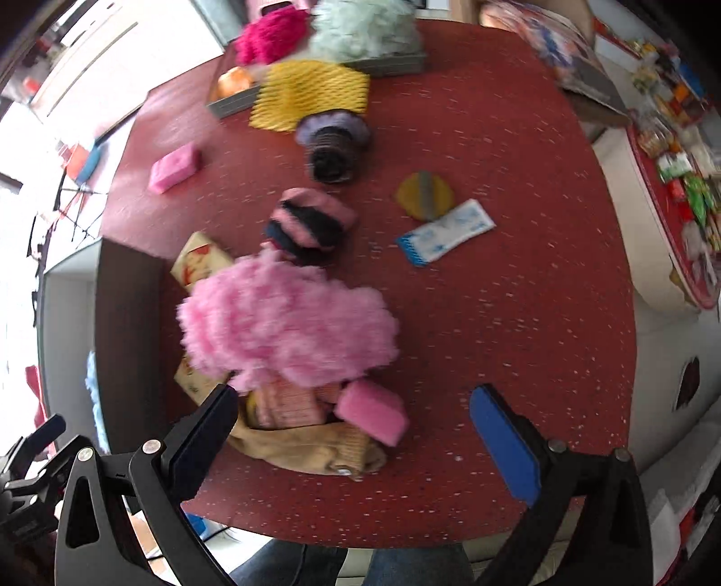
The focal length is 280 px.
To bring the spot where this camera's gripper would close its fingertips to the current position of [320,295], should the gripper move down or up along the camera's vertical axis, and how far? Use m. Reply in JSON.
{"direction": "up", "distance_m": 0.045}

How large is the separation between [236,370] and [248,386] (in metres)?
0.014

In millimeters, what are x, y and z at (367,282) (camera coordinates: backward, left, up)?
(-243, -12, 22)

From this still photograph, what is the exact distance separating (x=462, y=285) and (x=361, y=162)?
156mm

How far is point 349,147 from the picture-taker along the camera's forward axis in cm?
22.1

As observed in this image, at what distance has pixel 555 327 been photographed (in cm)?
21.9

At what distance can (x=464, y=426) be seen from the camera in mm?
224

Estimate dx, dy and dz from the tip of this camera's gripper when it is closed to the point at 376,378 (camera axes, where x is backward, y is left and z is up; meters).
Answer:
(-0.107, -0.019, -0.025)

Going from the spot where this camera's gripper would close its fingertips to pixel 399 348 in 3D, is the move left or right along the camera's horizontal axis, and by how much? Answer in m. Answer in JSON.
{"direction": "right", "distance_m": 0.039}

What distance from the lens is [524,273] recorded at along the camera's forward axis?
227 millimetres

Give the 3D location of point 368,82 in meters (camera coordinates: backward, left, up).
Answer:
(-0.262, -0.018, 0.282)

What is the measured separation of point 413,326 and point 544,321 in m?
0.132

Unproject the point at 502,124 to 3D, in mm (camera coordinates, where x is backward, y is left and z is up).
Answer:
(-239, -175, 217)

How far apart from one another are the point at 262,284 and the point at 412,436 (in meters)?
0.181

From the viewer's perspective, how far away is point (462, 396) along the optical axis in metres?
0.226

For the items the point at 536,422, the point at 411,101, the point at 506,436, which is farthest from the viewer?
the point at 411,101

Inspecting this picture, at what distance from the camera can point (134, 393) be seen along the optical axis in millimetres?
215

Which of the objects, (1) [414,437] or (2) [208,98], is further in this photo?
(2) [208,98]

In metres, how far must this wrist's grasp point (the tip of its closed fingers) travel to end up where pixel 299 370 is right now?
0.057

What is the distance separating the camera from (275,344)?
165mm

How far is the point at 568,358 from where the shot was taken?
21.4 cm

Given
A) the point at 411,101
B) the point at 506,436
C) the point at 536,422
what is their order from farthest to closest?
the point at 411,101, the point at 536,422, the point at 506,436

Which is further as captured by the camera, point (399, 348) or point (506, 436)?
point (399, 348)

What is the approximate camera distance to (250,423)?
0.202 m

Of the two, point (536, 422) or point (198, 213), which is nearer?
point (536, 422)

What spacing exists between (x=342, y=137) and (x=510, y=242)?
18.5 centimetres

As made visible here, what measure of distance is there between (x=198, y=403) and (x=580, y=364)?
1.278ft
